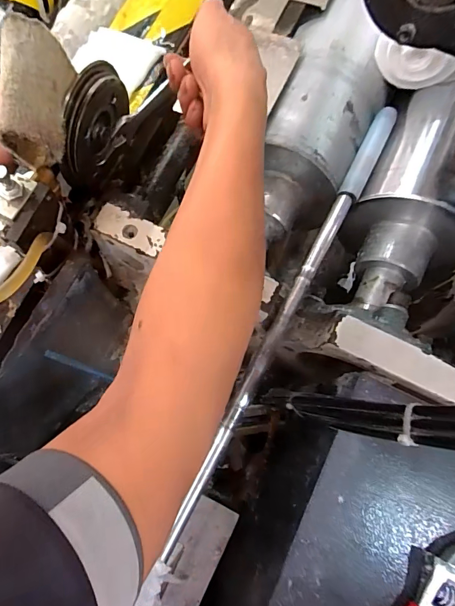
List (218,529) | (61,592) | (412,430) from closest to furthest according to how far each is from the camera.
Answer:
1. (61,592)
2. (412,430)
3. (218,529)

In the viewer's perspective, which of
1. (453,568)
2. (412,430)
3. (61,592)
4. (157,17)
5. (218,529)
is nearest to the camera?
(61,592)

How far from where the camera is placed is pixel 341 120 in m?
0.421

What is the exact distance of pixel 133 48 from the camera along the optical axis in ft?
1.371

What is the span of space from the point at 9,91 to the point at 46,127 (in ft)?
0.093

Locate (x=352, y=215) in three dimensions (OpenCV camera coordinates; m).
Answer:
(0.130, -0.090, 0.443)

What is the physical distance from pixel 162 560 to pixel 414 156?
0.449 meters

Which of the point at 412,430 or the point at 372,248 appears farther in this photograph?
the point at 372,248

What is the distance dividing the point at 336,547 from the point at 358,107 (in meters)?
0.412

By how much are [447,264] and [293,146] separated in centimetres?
21.4

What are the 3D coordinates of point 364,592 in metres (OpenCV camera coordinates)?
(0.098, 0.215, 0.272)

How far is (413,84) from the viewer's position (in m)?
0.448

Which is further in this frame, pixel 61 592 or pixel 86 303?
pixel 86 303

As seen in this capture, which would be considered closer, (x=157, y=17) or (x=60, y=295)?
(x=60, y=295)

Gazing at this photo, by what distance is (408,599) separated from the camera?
273mm

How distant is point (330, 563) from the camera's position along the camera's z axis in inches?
10.90

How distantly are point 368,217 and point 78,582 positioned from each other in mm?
418

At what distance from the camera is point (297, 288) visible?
0.381 metres

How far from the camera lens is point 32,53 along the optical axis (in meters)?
0.239

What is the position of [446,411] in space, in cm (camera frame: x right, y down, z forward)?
(11.9, 6.3, 22.2)

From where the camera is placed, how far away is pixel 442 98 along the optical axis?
1.452 ft

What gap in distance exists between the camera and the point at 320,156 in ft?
1.317

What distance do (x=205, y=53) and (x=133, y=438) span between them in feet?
0.869
